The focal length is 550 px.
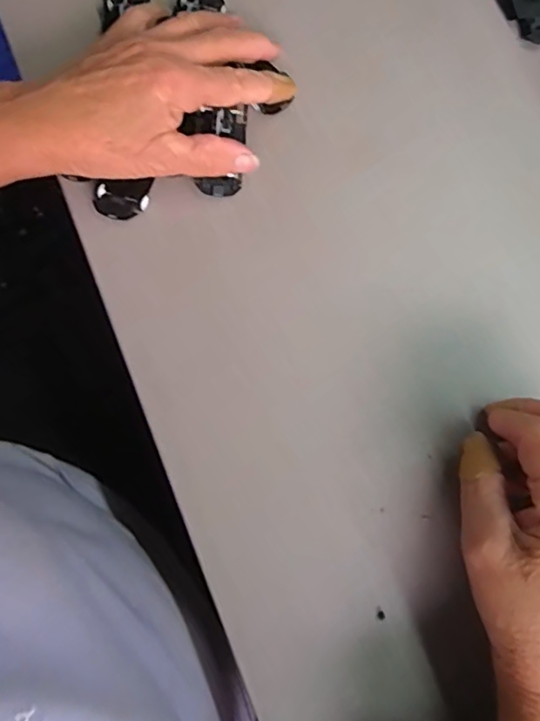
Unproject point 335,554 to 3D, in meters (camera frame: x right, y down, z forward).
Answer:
(0.039, 0.102, 0.317)

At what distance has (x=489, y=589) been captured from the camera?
253 mm

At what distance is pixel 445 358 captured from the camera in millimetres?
326

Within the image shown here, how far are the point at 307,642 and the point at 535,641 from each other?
0.12m

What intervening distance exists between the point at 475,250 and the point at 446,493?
0.491ft

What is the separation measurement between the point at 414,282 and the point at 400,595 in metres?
0.18

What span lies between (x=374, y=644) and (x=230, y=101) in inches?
12.00

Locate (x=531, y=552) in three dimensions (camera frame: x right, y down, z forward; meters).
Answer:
(0.116, 0.082, 0.241)

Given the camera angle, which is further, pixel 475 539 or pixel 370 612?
pixel 370 612

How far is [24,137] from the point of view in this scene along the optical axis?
0.921 ft

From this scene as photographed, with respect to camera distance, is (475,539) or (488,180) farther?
(488,180)

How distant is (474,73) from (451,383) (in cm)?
21.1

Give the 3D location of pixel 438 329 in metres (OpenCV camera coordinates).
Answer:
(0.107, -0.020, 0.332)

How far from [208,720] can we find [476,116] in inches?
15.20

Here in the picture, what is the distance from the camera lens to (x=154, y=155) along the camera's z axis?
0.976ft

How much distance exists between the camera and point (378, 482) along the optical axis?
1.044ft

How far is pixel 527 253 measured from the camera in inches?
12.80

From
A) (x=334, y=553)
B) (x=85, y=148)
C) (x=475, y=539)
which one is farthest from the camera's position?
(x=334, y=553)

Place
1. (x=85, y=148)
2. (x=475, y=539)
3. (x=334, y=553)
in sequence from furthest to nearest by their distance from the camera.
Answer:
(x=334, y=553) → (x=85, y=148) → (x=475, y=539)

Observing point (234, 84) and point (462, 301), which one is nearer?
point (234, 84)

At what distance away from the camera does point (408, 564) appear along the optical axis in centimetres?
30.5

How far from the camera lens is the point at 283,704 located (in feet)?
1.01

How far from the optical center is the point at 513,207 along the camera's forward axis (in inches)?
12.98
